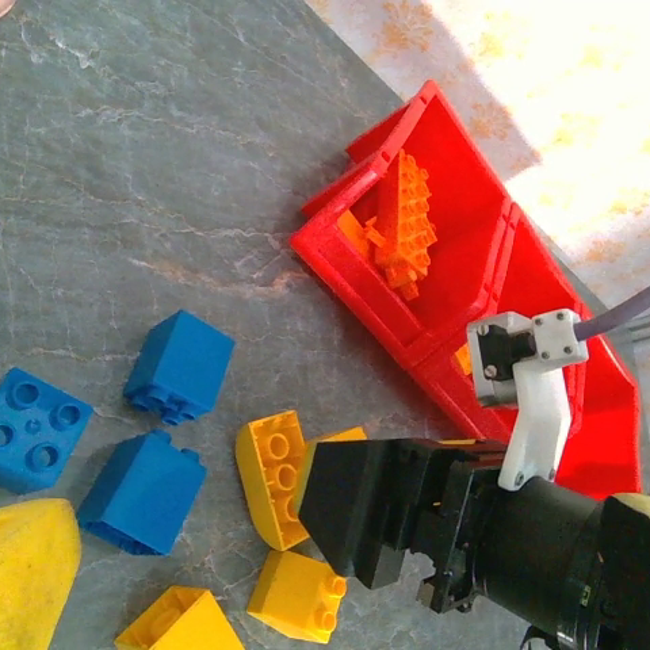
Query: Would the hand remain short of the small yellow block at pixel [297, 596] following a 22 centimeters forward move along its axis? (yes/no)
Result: No
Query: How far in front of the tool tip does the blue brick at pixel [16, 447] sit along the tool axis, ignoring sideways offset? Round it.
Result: 7 centimeters
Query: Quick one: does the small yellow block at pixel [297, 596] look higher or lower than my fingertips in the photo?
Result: Lower
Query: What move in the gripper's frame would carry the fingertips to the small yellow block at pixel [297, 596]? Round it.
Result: Left 2 centimeters, down 16 centimeters and forward 10 centimeters
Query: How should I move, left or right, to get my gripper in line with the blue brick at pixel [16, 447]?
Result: Left
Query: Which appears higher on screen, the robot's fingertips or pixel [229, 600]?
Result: The robot's fingertips
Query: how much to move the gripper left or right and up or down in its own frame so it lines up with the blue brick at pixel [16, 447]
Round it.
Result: Left 11 centimeters and down 4 centimeters
